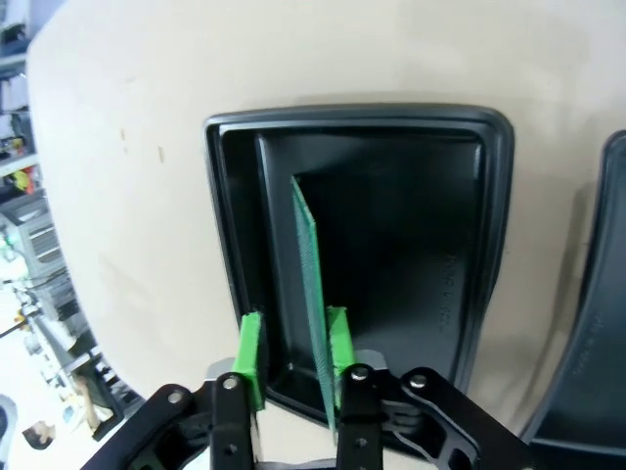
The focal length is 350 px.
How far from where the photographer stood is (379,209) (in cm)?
16.3

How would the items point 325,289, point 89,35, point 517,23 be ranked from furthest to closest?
1. point 89,35
2. point 325,289
3. point 517,23

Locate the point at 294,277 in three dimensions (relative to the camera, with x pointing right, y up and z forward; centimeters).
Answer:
(-1.1, -2.1, 20.6)

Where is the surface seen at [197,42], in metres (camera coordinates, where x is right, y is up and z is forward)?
(-0.071, 0.121, 0.184)

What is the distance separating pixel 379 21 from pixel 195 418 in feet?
0.53

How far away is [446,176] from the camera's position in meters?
0.14

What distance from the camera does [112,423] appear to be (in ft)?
6.93

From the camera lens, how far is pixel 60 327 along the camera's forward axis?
1926mm

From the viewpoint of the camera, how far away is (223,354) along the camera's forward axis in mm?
297

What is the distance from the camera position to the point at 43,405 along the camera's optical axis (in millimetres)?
1493

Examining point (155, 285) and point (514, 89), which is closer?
point (514, 89)

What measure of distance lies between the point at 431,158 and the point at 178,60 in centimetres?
16.9

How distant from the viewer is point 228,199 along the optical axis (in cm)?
17.5

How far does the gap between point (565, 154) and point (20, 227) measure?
2075 mm

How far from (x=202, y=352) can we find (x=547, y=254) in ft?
0.98

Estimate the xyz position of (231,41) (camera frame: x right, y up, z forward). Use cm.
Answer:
(-4.6, 11.1, 17.2)

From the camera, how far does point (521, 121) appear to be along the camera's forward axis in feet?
0.39

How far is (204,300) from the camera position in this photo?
0.28 m

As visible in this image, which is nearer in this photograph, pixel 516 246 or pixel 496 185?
pixel 496 185

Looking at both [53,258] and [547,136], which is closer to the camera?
[547,136]

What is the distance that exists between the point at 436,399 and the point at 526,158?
3.87 inches

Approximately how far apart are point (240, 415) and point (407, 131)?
119 millimetres

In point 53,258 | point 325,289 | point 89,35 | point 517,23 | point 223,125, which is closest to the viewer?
point 517,23
